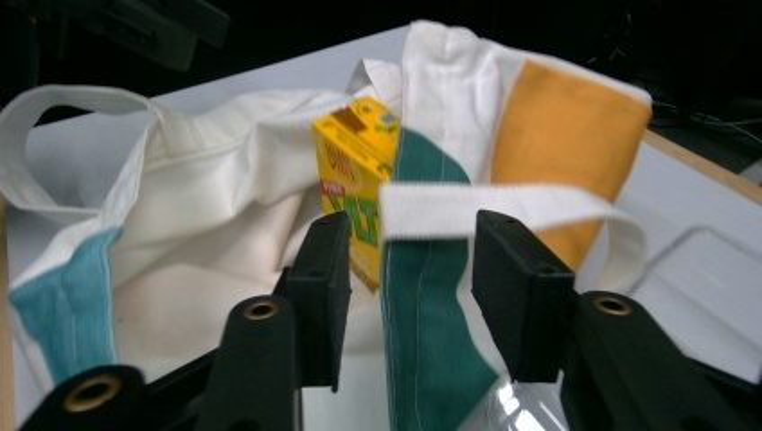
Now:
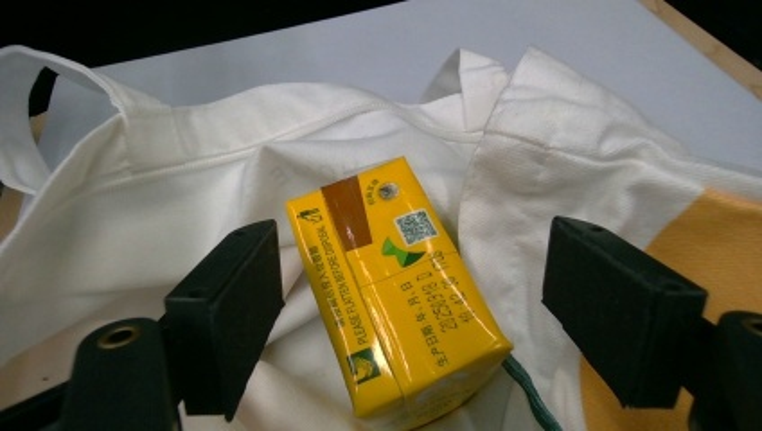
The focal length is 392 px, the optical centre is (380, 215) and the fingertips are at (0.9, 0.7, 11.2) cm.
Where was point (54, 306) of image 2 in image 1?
[125, 256]
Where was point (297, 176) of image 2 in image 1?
[282, 144]
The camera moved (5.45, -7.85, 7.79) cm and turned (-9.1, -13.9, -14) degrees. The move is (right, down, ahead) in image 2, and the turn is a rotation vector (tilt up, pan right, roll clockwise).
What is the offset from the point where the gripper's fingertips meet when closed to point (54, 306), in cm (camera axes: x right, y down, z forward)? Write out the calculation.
Match in image 1: (125, 256)
Lens distortion: small
Corrected for the turn = (125, 256) rotated by (9.1, 13.9, 14) degrees = (247, 147)
Parallax in x = 247 - 54 = 193 px
Pixels from centre = 247 - 380 = -133 px
Depth = (focal length * move right - pixels from centre * move ahead) / parallax = (392 * 5.45 - (-133) * 7.79) / 193 = (2136.4 - (-1036.07)) / 193 = 3172.47 / 193 = 16.4 cm
Right of the camera ≈ -13.8 cm
Down from the camera ≈ 3.9 cm
From the fingertips = (right, down, depth) - fingertips = (-13.8, 3.9, 16.4) - (0.9, 0.7, 11.2) = (-14.7, 3.2, 5.2) cm
Between the fingers? no
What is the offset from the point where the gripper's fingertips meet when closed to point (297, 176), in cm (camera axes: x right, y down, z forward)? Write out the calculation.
Match in image 1: (282, 144)
Lens distortion: small
Corrected for the turn = (282, 144) rotated by (9.1, 13.9, 14) degrees = (404, 69)
Parallax in x = 404 - 297 = 107 px
Pixels from centre = 404 - 380 = 24 px
Depth = (focal length * move right - pixels from centre * move ahead) / parallax = (392 * 5.45 - 24 * 7.79) / 107 = (2136.4 - 186.96) / 107 = 1949.44 / 107 = 18.2 cm
Right of the camera = (x - centre x) * depth / focal length = (297 - 380) * 18.2 / 392 = -3.9 cm
Down from the camera = (y - centre y) * depth / focal length = (176 - 215) * 18.2 / 392 = -1.8 cm
From the fingertips = (right, down, depth) - fingertips = (-3.9, -1.8, 18.2) - (0.9, 0.7, 11.2) = (-4.8, -2.5, 7.0) cm
Between the fingers? no
